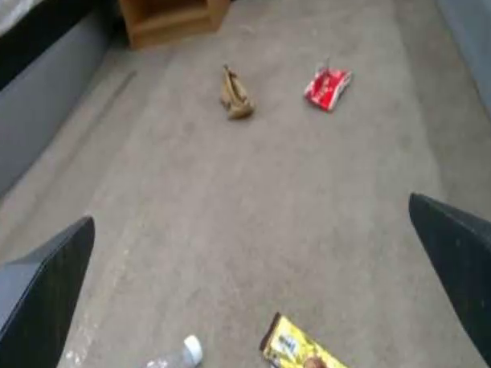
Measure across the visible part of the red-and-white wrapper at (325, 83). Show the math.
Real span ≈ 7.7 cm
Opposite edges: (314, 77), (341, 93)
Span in pixels = sqrt((341 - 314)^2 + (93 - 77)^2) = 31 px
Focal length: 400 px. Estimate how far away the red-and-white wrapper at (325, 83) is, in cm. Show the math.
Depth = focal length * real span / span in pixels = 400 * 7.7 / 31 = 99.4 cm
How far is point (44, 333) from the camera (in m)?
0.093
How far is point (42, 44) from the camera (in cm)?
135.6
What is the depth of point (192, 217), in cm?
84.5
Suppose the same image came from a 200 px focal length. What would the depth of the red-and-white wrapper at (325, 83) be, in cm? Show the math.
Depth = focal length * real span / span in pixels = 200 * 7.7 / 31 = 49.7 cm
